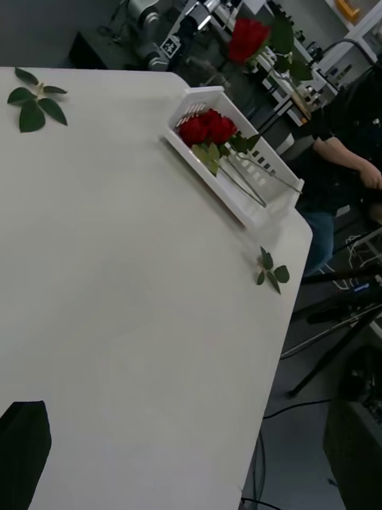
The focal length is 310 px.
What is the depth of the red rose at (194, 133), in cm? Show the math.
Real span: about 6.4 cm
Endpoints: (185, 121), (201, 142)
Span in the image = sqrt((201 - 185)^2 + (142 - 121)^2) = 26 px
Distance = focal length * real span / span in the image = 310 * 6.4 / 26 = 76.3 cm
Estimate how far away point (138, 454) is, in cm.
34.9
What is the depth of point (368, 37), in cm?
446.4
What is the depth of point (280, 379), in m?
1.781
